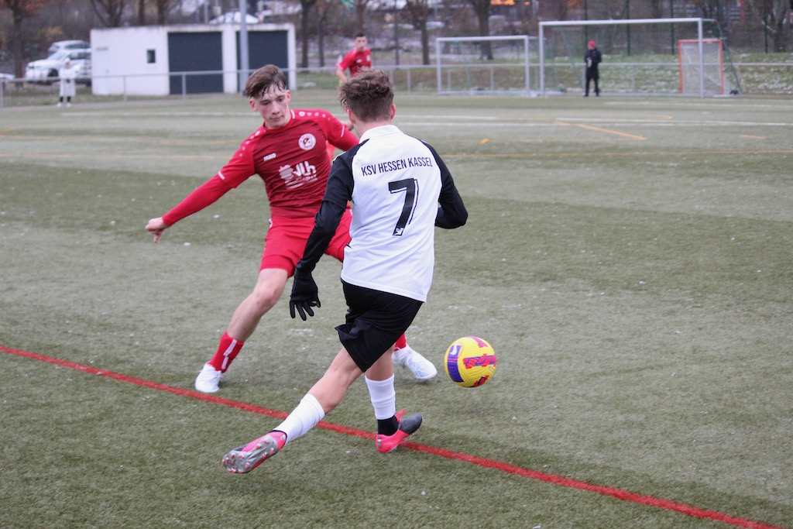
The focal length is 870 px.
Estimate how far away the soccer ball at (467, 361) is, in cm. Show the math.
Edges: (444, 361), (496, 361)
Actual size ≈ 28.4 cm
Size in the image = 496 - 444 = 52 px
Distance from the camera = focal length * actual size / size in the image = 870 * 28.4 / 52 = 475.2 cm
